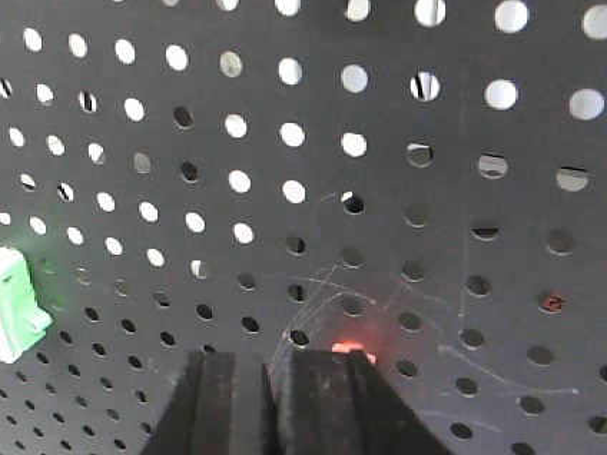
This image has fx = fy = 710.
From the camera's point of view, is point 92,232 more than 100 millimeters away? yes
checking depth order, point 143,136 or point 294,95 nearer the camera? point 294,95
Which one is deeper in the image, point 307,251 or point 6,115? point 6,115
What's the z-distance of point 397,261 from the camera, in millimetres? roughly 182 millimeters
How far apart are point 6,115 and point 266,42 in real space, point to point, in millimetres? roughly 101 millimeters
